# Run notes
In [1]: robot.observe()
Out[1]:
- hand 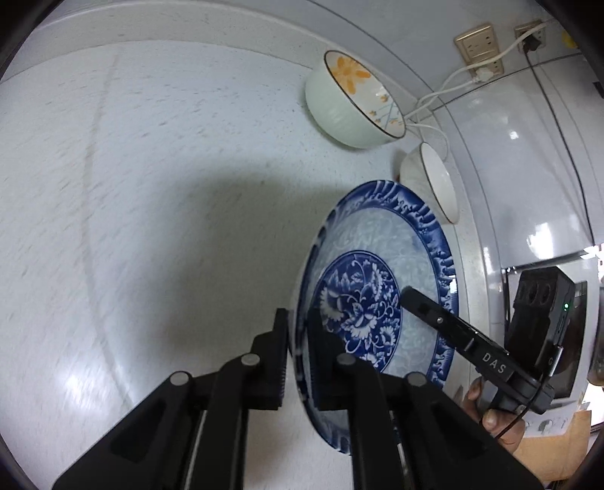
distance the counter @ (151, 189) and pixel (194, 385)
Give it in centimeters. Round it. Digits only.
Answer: 14
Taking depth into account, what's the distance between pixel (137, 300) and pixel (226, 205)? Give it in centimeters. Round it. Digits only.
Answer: 10
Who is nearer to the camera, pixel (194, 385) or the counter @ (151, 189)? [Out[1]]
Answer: pixel (194, 385)
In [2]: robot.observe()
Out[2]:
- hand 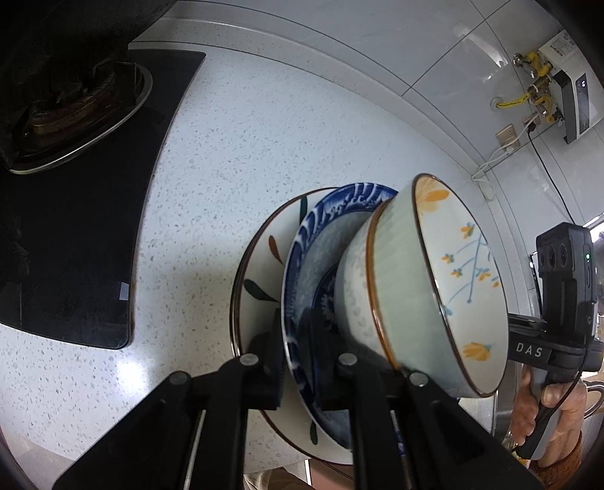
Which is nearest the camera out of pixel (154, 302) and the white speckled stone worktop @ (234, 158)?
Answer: pixel (154, 302)
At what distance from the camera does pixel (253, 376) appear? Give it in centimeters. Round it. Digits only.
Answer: 7
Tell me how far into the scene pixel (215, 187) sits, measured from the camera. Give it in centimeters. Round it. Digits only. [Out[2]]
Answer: 19
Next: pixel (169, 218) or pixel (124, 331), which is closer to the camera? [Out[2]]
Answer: pixel (124, 331)
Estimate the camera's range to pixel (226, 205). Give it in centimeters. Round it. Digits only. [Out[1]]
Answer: 17
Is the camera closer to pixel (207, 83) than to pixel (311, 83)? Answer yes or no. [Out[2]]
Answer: yes
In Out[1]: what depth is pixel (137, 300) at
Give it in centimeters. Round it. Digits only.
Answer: 12
